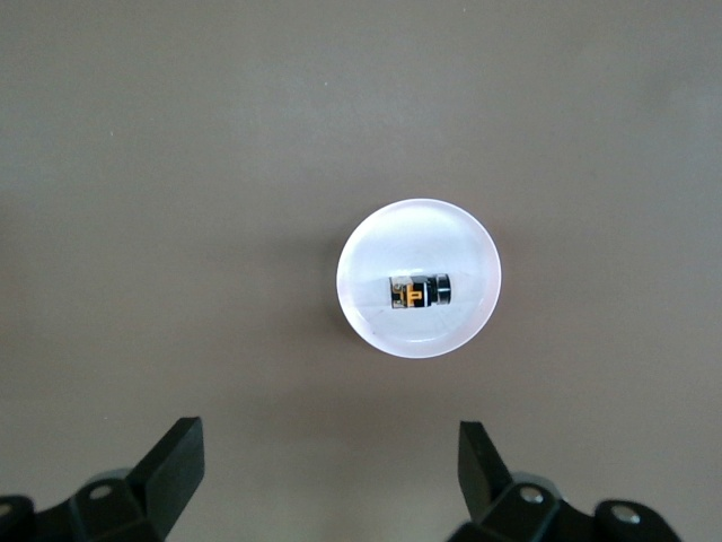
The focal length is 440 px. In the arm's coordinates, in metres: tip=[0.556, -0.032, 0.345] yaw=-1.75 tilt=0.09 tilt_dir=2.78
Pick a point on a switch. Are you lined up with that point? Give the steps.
Switch: at (420, 291)
Spot straight below the gripper: (355, 266)
Offset right in the picture ~ 0.069 m
Offset up in the picture ~ -0.024 m
Picture right, in the arm's axes = (cos(yaw), sin(yaw)) = (cos(-1.75), sin(-1.75)) = (-0.178, -0.984)
Picture up, in the arm's axes = (-sin(yaw), cos(yaw)) = (0.984, -0.178)
Move = offset right * picture right + offset up * picture up = 0.069 * (-0.178, -0.984) + (-0.024) * (0.984, -0.178) = (-0.036, -0.064) m
Goal = tip + move = (0.556, -0.032) + (-0.036, -0.064) = (0.520, -0.096) m
Distance to move = sqrt((-0.036)**2 + (-0.064)**2) = 0.073 m
Lined up (within 0.02 m)? 0.073 >= 0.02, so no
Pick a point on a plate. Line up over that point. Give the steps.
Plate: at (417, 233)
Spot straight below the gripper: (355, 266)
Offset right in the picture ~ 0.070 m
Offset up in the picture ~ 0.036 m
Picture right, in the arm's axes = (cos(yaw), sin(yaw)) = (cos(-1.75), sin(-1.75)) = (-0.178, -0.984)
Picture up, in the arm's axes = (-sin(yaw), cos(yaw)) = (0.984, -0.178)
Move = offset right * picture right + offset up * picture up = 0.070 * (-0.178, -0.984) + 0.036 * (0.984, -0.178) = (0.023, -0.075) m
Goal = tip + move = (0.556, -0.032) + (0.023, -0.075) = (0.579, -0.107) m
Distance to move = sqrt(0.023**2 + (-0.075)**2) = 0.078 m
Already lined up (within 0.02 m)? 0.078 >= 0.02, so no
